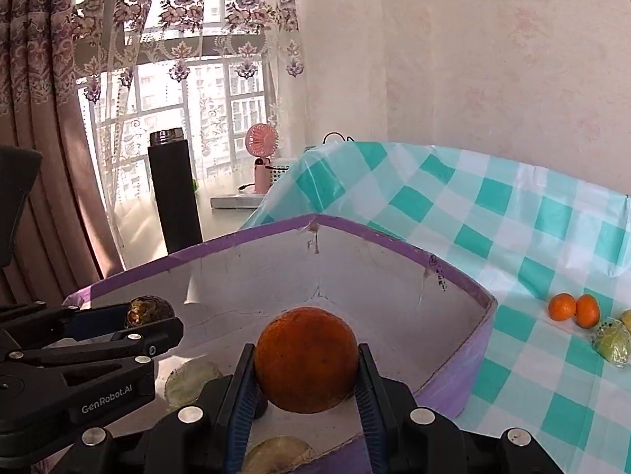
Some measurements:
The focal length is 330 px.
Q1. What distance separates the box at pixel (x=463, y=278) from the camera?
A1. 24.3 centimetres

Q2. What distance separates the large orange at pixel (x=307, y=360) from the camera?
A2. 10.3 centimetres

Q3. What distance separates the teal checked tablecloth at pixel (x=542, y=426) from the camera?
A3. 22.1 centimetres

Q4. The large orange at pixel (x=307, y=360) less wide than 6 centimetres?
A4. yes

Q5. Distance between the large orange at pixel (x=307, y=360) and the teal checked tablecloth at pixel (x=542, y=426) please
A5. 27.6 centimetres

